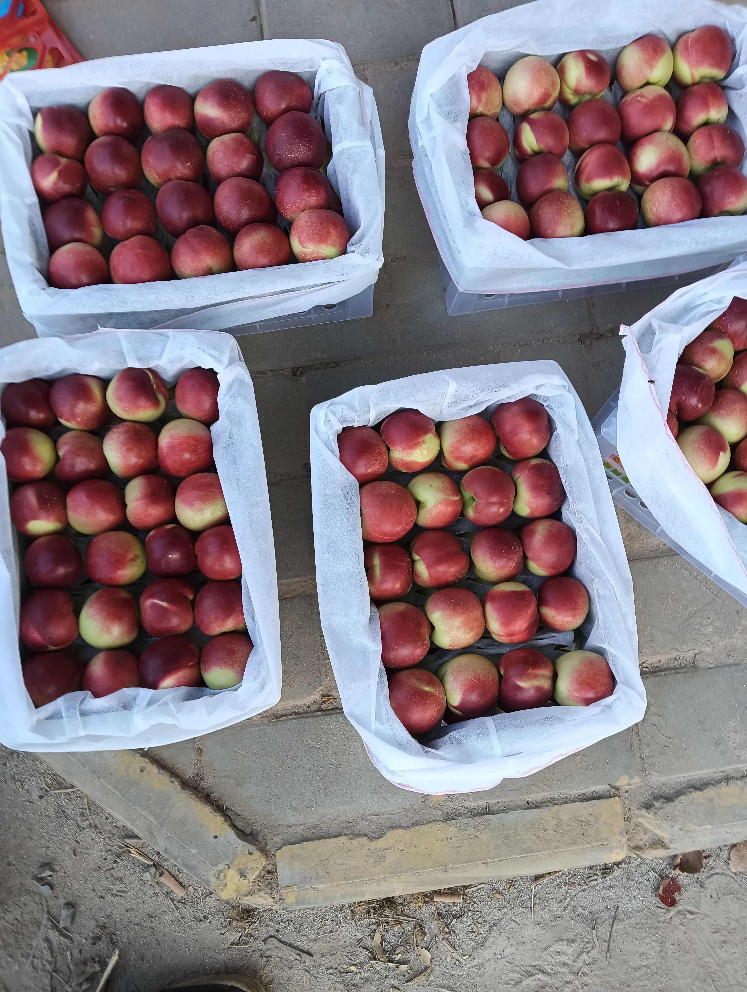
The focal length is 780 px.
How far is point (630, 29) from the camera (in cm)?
84.1
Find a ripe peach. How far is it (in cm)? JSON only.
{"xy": [403, 635], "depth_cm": 73.2}
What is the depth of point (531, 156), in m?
0.838
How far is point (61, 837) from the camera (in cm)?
89.4
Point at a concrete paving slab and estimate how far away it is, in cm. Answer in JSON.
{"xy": [452, 852], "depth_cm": 88.8}
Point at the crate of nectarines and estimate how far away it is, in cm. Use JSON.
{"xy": [471, 575], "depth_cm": 79.8}
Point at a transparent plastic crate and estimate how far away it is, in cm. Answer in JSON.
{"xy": [633, 498], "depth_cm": 88.1}
